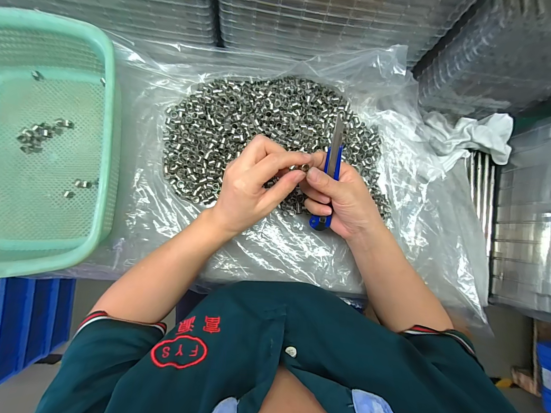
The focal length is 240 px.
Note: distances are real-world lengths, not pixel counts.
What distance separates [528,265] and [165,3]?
579mm

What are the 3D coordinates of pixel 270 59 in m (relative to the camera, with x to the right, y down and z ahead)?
(-0.007, -0.218, 0.355)

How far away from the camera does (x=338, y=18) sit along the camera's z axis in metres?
0.284

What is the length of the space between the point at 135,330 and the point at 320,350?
0.210 m

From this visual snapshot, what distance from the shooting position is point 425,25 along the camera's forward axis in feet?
0.950

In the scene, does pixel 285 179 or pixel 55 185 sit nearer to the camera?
pixel 285 179

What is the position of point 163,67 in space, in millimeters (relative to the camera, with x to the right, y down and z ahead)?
(-165, -205, 351)

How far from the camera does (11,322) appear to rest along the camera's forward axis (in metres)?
0.743

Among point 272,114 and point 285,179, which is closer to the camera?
point 285,179

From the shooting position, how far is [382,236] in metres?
0.286

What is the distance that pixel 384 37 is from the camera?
307mm

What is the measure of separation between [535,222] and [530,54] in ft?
0.720

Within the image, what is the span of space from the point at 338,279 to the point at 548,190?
0.317 metres

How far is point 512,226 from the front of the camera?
0.395m

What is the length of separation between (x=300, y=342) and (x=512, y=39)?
40.4cm

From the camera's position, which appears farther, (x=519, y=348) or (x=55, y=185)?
(x=519, y=348)

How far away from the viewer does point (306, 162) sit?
244 millimetres

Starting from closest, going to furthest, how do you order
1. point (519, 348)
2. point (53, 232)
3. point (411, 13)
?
point (411, 13)
point (53, 232)
point (519, 348)

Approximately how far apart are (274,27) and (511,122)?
374 millimetres

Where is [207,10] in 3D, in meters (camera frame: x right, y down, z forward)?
(-0.081, -0.234, 0.286)

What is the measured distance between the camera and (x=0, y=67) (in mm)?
323

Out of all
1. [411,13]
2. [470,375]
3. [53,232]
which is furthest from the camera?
[53,232]

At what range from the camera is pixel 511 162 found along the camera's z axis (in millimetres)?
383
